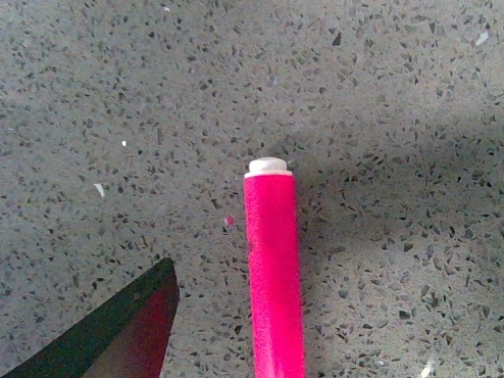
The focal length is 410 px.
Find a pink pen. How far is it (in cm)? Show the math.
Position in the image: (269, 194)
Edges: (251, 291), (299, 289)
Size in pixels = sqrt((299 - 251)**2 + (291 - 289)**2) = 48 px
Real size ~ 1.4 cm
Depth = focal length * real size / size in pixels = 410 * 1.4 / 48 = 12.0 cm
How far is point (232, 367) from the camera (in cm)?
13.1
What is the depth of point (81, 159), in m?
0.15
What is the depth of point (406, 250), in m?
0.12
